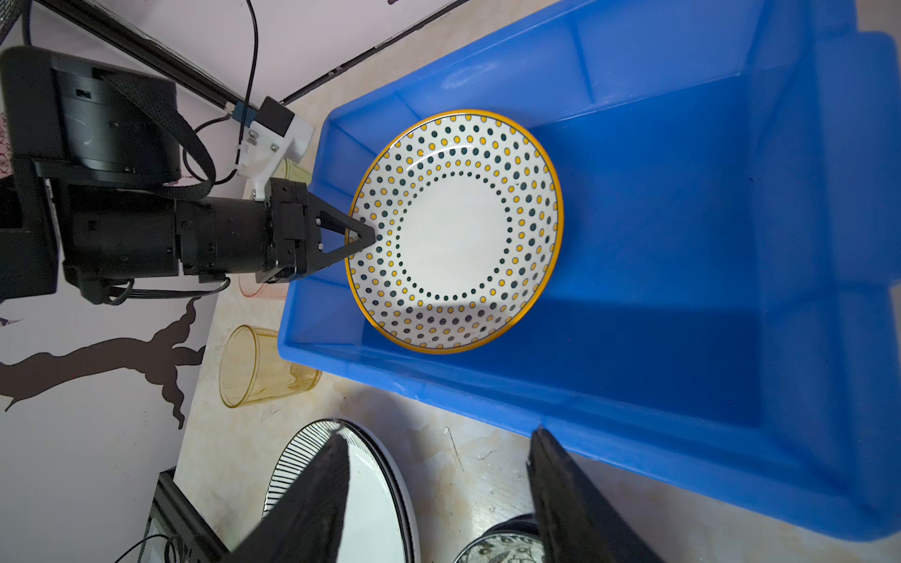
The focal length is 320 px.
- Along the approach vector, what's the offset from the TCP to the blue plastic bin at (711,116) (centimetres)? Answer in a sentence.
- Along where the gripper points, the separation between its tips and the blue plastic bin at (711,116) is 17.6 cm.
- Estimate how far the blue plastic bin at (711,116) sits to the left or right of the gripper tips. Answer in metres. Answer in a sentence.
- Seen from the wrist camera, the blue plastic bin at (711,116) is offset from the fingertips by 0.193 m right.
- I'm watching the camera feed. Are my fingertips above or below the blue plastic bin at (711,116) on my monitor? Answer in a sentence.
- In the camera image, the fingertips are below the blue plastic bin at (711,116).
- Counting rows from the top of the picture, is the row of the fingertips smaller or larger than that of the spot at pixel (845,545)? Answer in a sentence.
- The row number is smaller for the fingertips.
